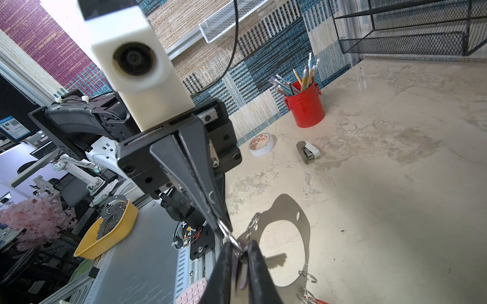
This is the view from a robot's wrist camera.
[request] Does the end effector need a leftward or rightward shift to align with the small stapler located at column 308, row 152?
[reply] right
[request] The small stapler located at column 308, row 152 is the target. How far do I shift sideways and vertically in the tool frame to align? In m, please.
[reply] right by 0.174, then down by 0.116
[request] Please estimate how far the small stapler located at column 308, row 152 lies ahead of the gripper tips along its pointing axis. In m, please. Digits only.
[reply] 0.334
